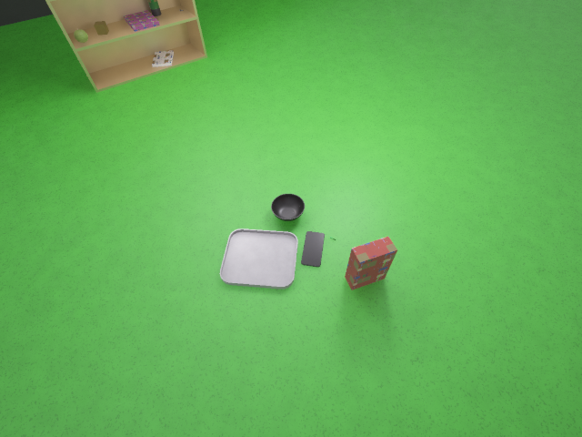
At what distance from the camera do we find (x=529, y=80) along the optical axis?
2002mm

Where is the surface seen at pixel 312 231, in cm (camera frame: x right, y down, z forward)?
(8.9, 5.5, 131.4)

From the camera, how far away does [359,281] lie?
3.674ft

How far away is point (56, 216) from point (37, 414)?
813mm

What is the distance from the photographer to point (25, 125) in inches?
72.24

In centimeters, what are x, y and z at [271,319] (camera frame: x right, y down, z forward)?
(-6.8, 35.2, 110.0)

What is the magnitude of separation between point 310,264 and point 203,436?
0.638 metres

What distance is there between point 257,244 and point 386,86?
1.400 metres

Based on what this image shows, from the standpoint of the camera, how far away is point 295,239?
4.255 ft

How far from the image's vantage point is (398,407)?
929mm

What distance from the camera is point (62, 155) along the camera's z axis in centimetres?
166.3

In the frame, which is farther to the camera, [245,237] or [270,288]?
[245,237]

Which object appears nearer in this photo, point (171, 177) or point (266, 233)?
point (266, 233)

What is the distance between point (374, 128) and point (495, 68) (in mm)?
1098

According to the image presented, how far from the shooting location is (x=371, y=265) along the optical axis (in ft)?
3.425

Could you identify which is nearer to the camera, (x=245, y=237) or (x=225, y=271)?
(x=225, y=271)

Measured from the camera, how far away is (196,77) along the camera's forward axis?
2119 mm
